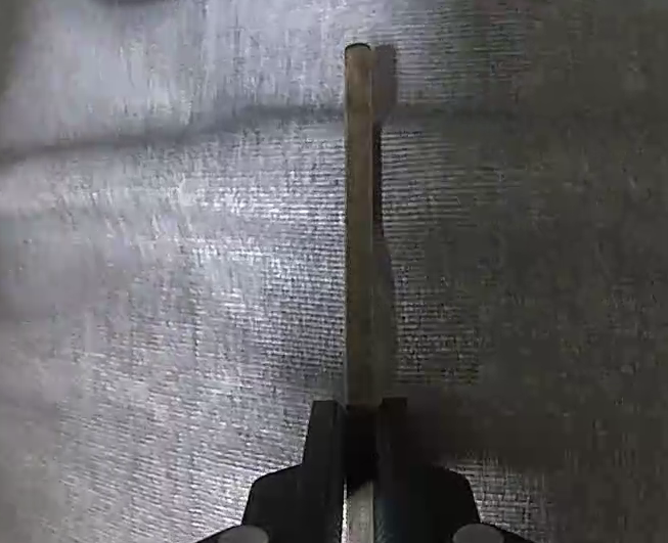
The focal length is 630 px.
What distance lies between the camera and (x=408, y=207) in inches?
5.31

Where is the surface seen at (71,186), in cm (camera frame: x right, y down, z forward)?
(-7.7, -2.4, 17.1)

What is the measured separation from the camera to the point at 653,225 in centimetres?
11.6

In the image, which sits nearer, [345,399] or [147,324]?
[345,399]

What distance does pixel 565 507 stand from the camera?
0.117 metres

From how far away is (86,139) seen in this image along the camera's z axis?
0.172 meters

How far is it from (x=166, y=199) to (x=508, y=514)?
0.366ft

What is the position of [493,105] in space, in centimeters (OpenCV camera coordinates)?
(3.5, -3.6, 13.1)

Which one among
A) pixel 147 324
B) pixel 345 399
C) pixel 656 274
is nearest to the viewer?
pixel 656 274

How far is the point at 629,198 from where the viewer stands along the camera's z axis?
0.390 ft

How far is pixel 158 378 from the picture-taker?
0.154 metres

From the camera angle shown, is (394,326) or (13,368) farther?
(13,368)

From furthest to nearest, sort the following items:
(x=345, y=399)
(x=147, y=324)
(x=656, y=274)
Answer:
1. (x=147, y=324)
2. (x=345, y=399)
3. (x=656, y=274)

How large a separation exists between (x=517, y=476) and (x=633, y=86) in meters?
0.086

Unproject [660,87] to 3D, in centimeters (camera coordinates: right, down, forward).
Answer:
(7.0, -3.9, 11.8)

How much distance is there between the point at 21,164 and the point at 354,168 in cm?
11.3

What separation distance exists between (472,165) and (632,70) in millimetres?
42

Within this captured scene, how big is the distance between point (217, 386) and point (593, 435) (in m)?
0.086

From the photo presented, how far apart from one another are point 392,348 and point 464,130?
0.050m

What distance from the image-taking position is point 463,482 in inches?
3.82

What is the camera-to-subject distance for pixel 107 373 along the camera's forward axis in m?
0.160

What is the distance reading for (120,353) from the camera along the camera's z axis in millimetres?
159
